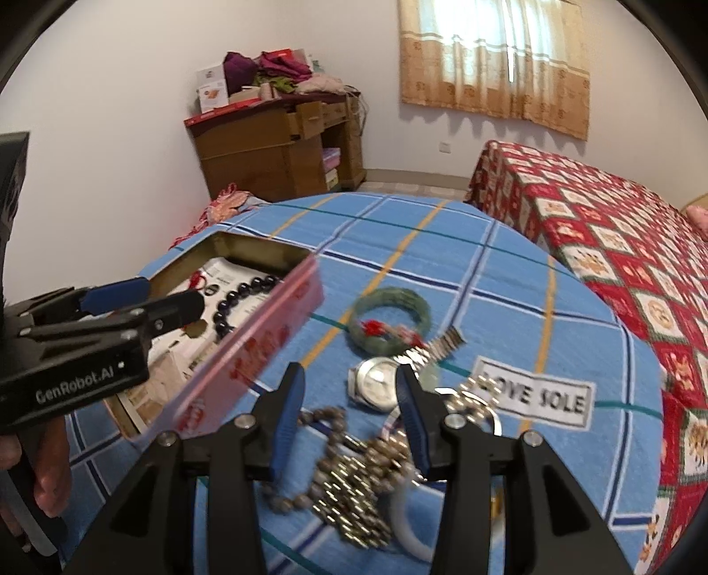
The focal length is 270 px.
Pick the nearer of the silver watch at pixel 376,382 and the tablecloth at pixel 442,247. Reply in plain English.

Between the tablecloth at pixel 442,247 and the silver watch at pixel 376,382, the nearer to the camera turns out to be the silver watch.

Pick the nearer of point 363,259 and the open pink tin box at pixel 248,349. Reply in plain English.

Between the open pink tin box at pixel 248,349 and point 363,259, the nearer to the camera turns out to be the open pink tin box at pixel 248,349.

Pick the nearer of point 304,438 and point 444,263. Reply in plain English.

Between point 444,263 and point 304,438, the nearer to the camera turns out to be point 304,438.

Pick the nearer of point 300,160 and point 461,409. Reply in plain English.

Between point 461,409 and point 300,160, the nearer to the camera turns out to be point 461,409.

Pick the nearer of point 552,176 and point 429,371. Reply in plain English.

Between point 429,371 and point 552,176, the nearer to the camera turns out to be point 429,371.

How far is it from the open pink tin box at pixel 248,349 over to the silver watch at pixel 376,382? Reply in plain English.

The vector from the open pink tin box at pixel 248,349 to the silver watch at pixel 376,382 has a length of 86 mm.

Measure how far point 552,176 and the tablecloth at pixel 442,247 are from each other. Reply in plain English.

The distance separating point 552,176 and the tablecloth at pixel 442,247 is roughly 629 mm.

